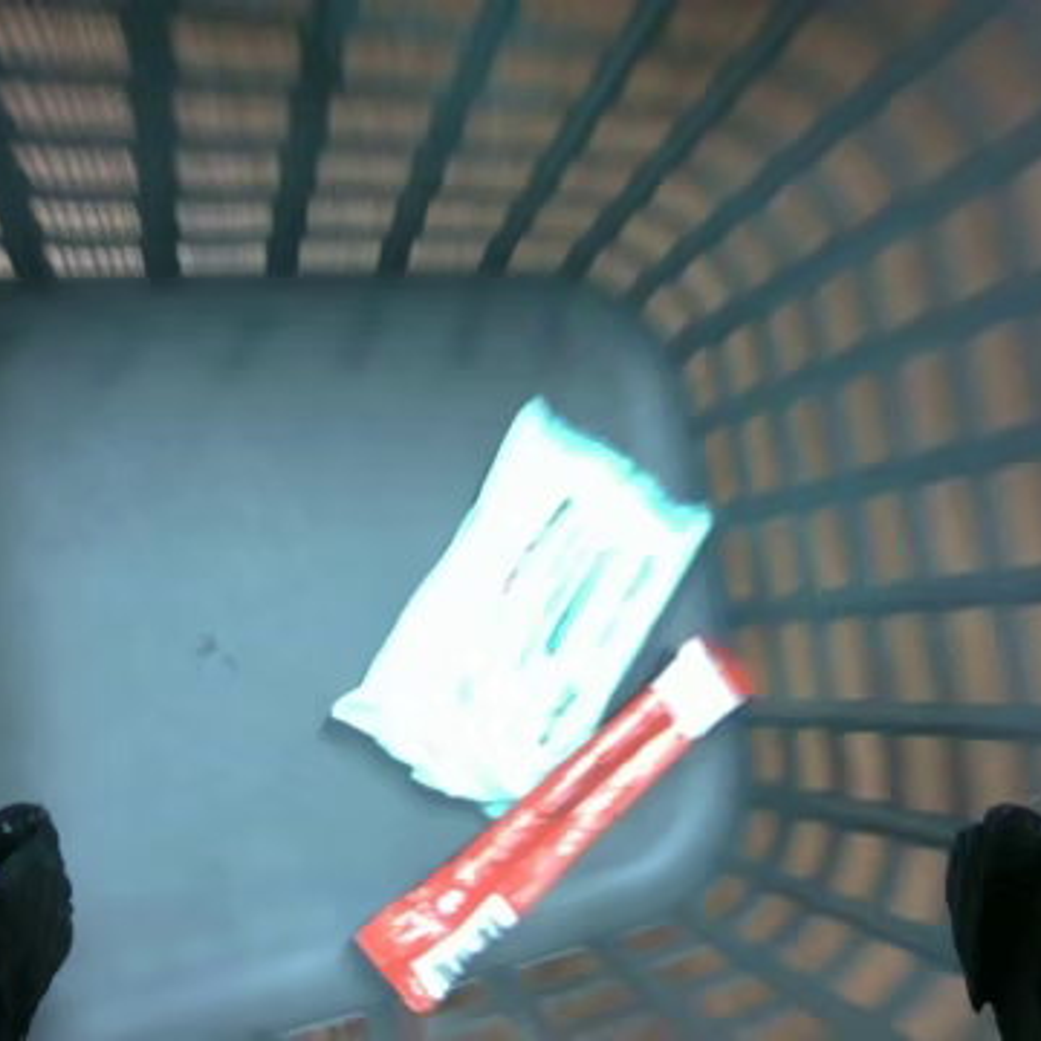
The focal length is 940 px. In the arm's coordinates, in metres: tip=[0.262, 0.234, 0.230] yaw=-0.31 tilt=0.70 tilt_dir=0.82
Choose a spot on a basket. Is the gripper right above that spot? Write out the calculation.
Basket: at (99, 287)
Where the gripper would land: (291, 736)
Error right in the picture ≈ -0.065 m
Error up in the picture ≈ 0.135 m
Picture right, in the arm's axes = (cos(yaw), sin(yaw)) = (cos(-0.31), sin(-0.31)) = (0.952, -0.305)
Picture up, in the arm's axes = (-sin(yaw), cos(yaw)) = (0.305, 0.952)
Move = error right × picture right + error up × picture up = -0.065 × (0.952, -0.305) + 0.135 × (0.305, 0.952) = (-0.021, 0.148) m
Target = tip + move = (0.262, 0.234) + (-0.021, 0.148) = (0.241, 0.382) m
Distance to move = √((-0.021)² + 0.148²) = 0.149 m
Lined up (within 0.02 m)? 0.149 ≥ 0.02, so no
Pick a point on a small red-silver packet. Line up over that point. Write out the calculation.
Small red-silver packet: at (446, 920)
Where the gripper would land: (291, 736)
Error right in the picture ≈ 0.048 m
Error up in the picture ≈ -0.056 m
Picture right, in the arm's axes = (cos(yaw), sin(yaw)) = (cos(-0.31), sin(-0.31)) = (0.952, -0.305)
Picture up, in the arm's axes = (-sin(yaw), cos(yaw)) = (0.305, 0.952)
Move = error right × picture right + error up × picture up = 0.048 × (0.952, -0.305) + (-0.056) × (0.305, 0.952) = (0.029, -0.068) m
Target = tip + move = (0.262, 0.234) + (0.029, -0.068) = (0.291, 0.166) m
Distance to move = √(0.029² + (-0.068)²) = 0.074 m
Lined up already (within 0.02 m)? 0.074 ≥ 0.02, so no
